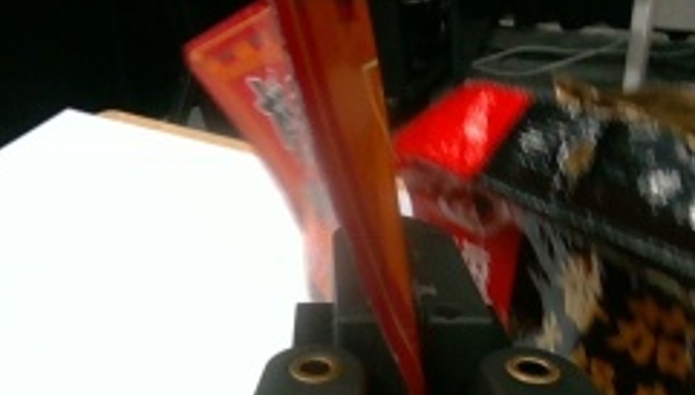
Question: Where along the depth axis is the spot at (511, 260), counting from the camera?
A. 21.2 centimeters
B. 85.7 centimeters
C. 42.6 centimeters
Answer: A

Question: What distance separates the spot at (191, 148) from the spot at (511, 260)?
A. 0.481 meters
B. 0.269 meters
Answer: A

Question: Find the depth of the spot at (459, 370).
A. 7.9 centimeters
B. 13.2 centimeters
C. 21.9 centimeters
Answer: A

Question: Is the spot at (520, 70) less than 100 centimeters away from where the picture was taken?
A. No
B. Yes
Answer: A

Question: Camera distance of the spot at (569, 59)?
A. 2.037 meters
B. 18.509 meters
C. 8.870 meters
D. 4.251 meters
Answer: A

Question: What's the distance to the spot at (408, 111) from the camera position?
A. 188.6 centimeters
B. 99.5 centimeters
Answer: A

